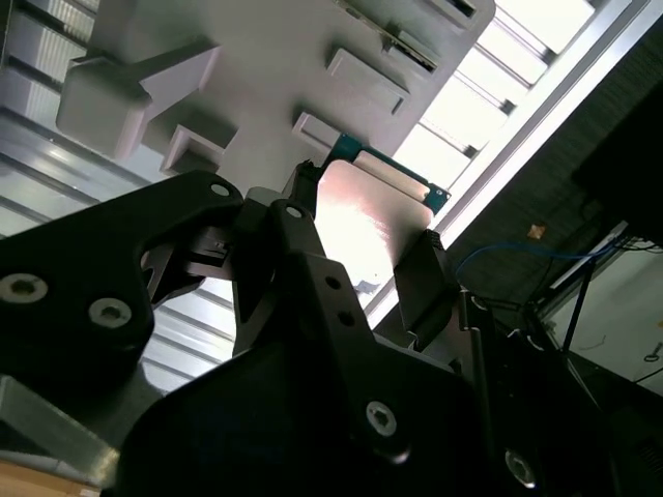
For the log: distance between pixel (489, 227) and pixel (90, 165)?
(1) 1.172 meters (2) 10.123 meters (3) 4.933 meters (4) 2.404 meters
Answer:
1
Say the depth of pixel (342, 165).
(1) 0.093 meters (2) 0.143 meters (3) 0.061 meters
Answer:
2
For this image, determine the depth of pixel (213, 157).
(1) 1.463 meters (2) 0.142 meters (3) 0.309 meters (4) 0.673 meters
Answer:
3
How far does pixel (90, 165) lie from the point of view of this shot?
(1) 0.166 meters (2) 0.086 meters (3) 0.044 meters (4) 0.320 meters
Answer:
4
